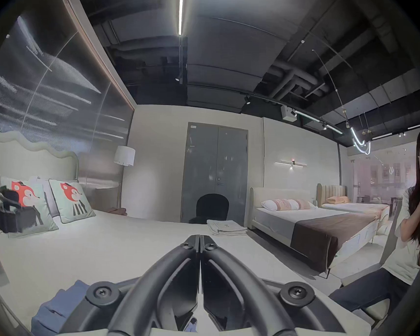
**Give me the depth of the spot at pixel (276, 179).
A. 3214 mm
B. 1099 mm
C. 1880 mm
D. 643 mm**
A

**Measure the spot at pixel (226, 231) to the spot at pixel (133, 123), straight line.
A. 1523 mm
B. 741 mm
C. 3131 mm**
C

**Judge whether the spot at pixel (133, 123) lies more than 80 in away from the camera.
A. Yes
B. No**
A

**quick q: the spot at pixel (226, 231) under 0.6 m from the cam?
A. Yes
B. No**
B

